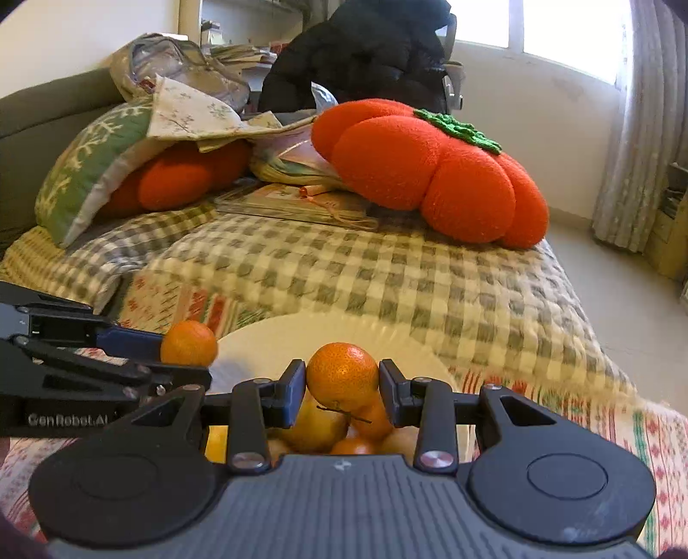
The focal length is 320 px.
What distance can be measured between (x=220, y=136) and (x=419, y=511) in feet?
1.729

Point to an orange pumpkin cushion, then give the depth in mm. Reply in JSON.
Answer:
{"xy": [430, 172], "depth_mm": 329}

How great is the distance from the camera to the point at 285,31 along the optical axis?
166.7 centimetres

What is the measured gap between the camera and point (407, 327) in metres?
0.286

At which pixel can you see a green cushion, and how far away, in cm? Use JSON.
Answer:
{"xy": [86, 164], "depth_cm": 33.8}

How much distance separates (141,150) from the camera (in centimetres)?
40.3

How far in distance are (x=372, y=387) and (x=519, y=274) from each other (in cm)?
26.9

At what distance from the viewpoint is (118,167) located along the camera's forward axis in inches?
14.94

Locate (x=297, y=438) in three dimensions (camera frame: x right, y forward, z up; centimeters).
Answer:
(-2.9, 19.3, -9.6)

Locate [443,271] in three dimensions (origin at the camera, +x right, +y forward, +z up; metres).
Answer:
(0.105, 0.319, 0.021)

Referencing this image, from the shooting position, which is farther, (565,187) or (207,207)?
(565,187)

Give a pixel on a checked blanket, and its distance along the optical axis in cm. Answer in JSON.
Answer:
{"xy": [344, 267], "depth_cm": 32.8}

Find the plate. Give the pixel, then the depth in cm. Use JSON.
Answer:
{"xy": [280, 340], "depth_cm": 27.7}

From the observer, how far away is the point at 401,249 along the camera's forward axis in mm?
357

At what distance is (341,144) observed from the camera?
361 mm

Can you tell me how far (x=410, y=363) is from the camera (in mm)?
251

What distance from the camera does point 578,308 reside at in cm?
29.3

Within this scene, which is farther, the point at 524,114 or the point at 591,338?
the point at 524,114

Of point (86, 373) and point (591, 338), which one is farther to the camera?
point (591, 338)

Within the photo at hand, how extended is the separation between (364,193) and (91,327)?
0.319m

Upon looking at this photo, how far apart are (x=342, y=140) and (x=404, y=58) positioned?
31.67 inches
